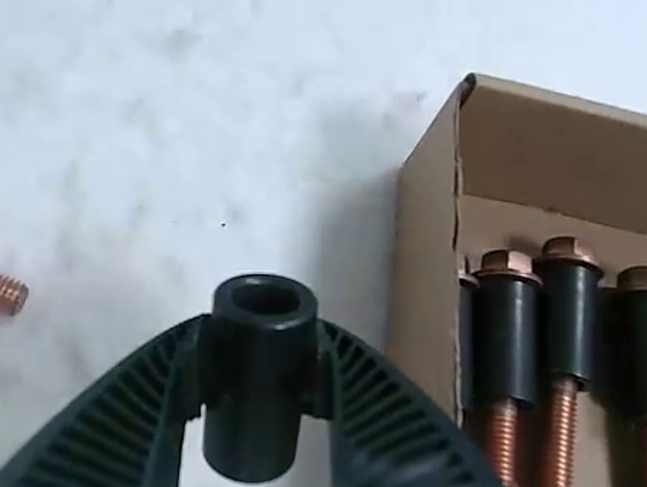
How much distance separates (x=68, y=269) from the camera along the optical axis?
7.09 inches

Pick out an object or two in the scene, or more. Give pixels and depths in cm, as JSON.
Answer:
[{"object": "black sleeve", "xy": [263, 374], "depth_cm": 12.0}, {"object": "cardboard box", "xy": [433, 214], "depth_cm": 17.9}]

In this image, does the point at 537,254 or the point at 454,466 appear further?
the point at 537,254

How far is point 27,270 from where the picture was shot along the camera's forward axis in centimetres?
17.7

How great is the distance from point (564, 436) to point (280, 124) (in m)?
0.128

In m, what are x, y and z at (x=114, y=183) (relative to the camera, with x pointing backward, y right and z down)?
(-0.193, -0.064, -0.018)

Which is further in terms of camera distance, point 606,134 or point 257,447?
point 606,134

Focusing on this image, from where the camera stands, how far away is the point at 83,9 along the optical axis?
0.215m

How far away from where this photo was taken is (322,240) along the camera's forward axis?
204 mm

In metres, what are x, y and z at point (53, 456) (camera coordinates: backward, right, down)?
(-0.087, -0.037, 0.029)

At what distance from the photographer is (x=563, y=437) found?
188 mm

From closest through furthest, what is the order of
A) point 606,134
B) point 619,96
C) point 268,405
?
point 268,405
point 606,134
point 619,96

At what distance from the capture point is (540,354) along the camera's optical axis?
197 mm

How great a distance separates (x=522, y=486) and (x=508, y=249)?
68 mm

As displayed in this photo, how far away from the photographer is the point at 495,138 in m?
0.196

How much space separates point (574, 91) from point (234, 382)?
19.8cm

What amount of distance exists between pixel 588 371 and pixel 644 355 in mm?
24

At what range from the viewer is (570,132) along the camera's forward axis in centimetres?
19.0
